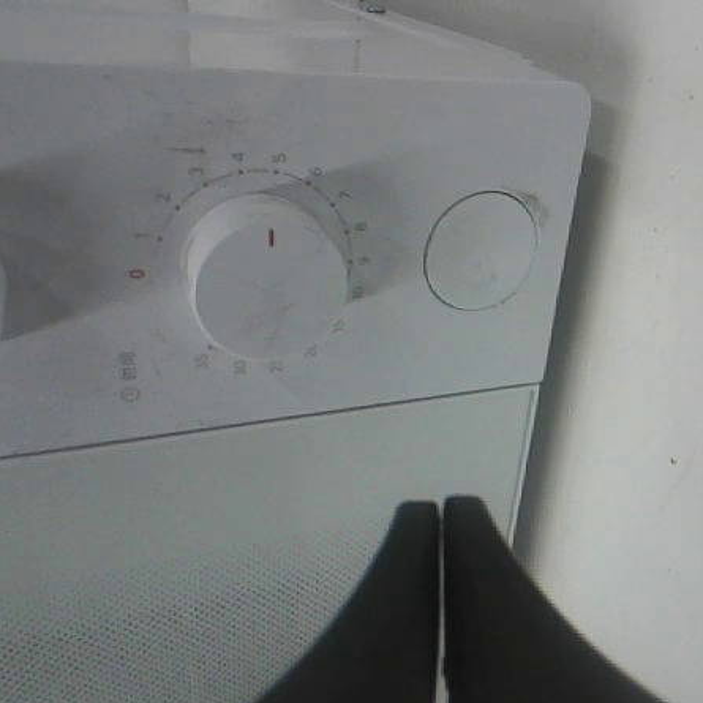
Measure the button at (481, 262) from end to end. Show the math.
Actual size ≈ 3.4 cm
Edges: (481, 191), (481, 308)
Size in the image = 308 - 191 = 117 px
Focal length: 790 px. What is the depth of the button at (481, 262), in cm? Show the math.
Depth = focal length * actual size / size in the image = 790 * 3.4 / 117 = 23.0 cm
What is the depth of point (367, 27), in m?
0.29
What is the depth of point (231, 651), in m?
0.26
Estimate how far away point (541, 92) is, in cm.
20.9
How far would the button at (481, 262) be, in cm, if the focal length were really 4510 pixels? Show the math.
Depth = focal length * actual size / size in the image = 4510 * 3.4 / 117 = 131.1 cm
